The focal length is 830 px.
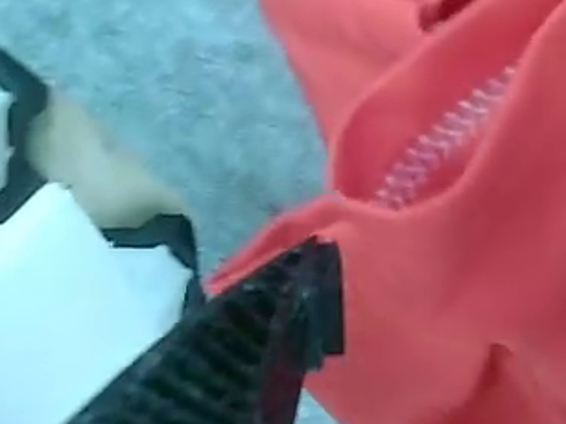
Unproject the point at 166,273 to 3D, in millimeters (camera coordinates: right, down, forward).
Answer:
(-25, 14, 193)

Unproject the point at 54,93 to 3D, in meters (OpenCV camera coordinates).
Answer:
(-0.047, -0.025, 0.181)

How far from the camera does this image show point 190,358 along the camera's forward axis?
10.5 cm

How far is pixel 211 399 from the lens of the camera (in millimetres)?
99

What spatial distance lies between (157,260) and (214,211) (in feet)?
0.063

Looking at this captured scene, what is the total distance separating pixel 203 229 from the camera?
7.43 inches

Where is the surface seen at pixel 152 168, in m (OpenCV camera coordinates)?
(-0.028, -0.009, 0.183)

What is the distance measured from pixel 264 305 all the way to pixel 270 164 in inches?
2.35

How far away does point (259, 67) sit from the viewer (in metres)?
0.159

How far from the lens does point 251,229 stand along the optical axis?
0.184 m

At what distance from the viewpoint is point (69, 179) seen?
0.199 metres

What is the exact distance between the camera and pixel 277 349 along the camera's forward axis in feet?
0.352

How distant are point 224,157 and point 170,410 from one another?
0.084m

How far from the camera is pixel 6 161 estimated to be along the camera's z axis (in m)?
0.196

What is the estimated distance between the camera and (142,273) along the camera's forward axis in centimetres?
19.1
